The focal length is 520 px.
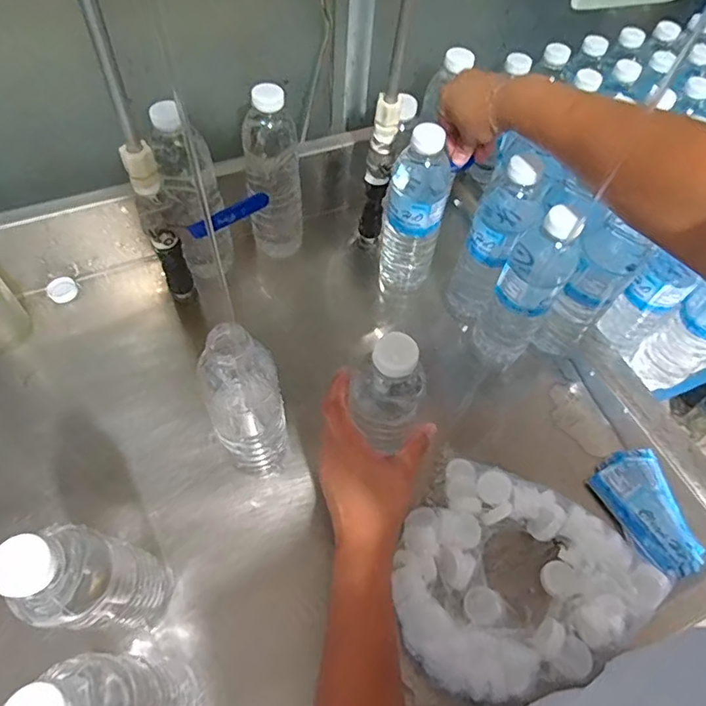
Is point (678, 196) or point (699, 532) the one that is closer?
point (678, 196)

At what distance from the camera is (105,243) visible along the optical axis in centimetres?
61.1

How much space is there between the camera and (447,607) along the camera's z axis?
1.510ft

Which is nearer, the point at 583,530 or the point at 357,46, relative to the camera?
the point at 583,530

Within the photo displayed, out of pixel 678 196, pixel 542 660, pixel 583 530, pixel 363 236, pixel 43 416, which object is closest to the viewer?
pixel 678 196

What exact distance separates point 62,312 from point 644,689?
64.4 cm

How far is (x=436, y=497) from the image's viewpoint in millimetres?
505

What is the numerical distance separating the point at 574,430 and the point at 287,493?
0.314 meters

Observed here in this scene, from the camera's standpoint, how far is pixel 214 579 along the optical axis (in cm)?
47.0

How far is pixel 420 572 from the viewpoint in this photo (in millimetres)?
454

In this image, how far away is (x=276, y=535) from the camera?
0.494 metres

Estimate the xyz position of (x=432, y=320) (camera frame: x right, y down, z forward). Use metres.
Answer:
(0.096, -0.039, 0.631)

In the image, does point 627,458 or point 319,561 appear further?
point 627,458

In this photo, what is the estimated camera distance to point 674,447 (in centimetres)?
55.1

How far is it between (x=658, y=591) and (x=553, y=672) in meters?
0.121

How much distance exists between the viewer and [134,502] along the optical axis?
49.6cm

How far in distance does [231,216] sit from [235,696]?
16.53 inches

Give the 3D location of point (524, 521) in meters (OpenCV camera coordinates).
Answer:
(0.164, 0.161, 0.495)

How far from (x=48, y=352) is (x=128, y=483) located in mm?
210

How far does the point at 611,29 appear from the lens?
684 mm

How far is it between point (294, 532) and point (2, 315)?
0.393 m

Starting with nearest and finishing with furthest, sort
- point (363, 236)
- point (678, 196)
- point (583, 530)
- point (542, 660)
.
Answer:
point (678, 196) < point (542, 660) < point (583, 530) < point (363, 236)

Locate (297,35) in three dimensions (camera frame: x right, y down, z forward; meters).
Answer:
(-0.079, -0.453, 0.739)
